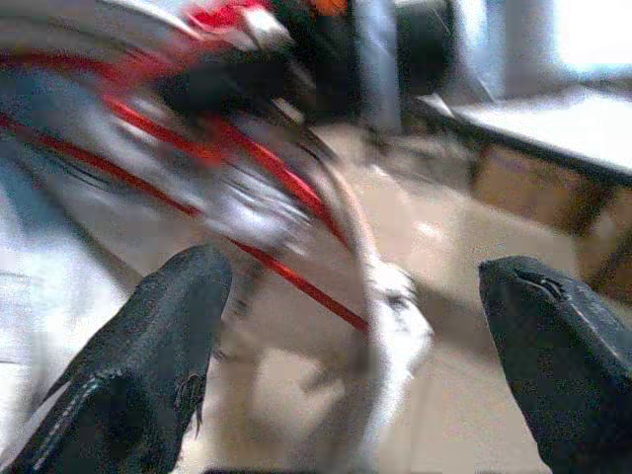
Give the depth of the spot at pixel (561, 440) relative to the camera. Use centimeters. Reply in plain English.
The camera is 7 centimetres from the spot at pixel (561, 440).
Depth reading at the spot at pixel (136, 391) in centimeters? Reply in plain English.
Its depth is about 6 centimetres.
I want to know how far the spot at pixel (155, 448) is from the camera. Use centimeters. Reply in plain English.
It's 7 centimetres away.
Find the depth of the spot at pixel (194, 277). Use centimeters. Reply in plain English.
Looks like 8 centimetres.
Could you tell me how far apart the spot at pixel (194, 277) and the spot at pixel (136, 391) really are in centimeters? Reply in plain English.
Looks like 3 centimetres.
